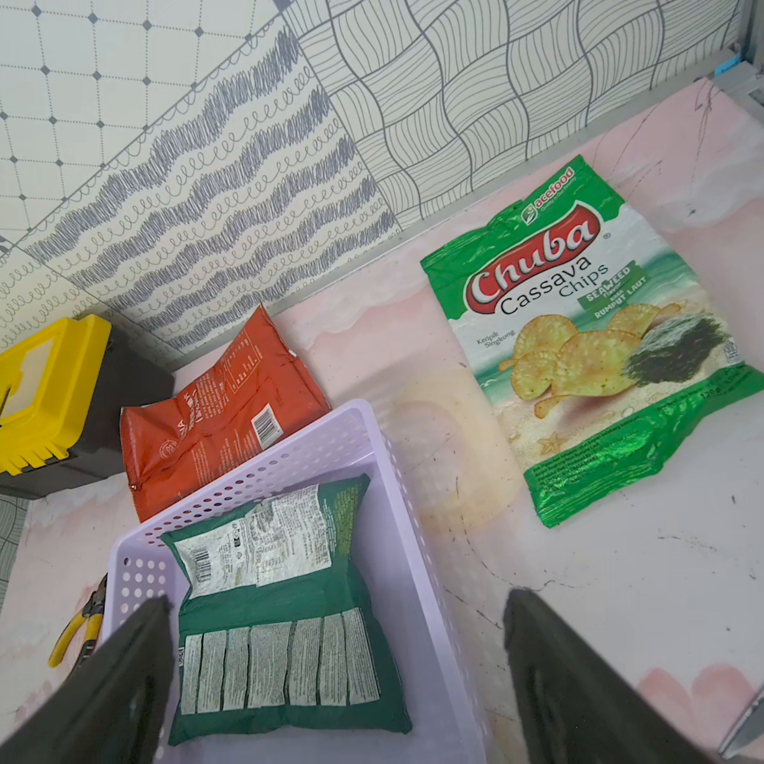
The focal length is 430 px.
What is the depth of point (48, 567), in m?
0.66
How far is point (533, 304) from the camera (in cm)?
41.5
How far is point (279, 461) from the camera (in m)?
0.43
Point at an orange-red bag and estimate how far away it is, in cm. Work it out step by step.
Position in the image: (190, 436)
Opposite edges: (124, 461), (297, 357)
Size in pixels = √((297 − 124)² + (461 − 357)²) = 202 px
Actual size ≈ 27.2 cm
Distance = focal length × actual size / size in pixels = 430 × 27.2 / 202 = 57.9 cm
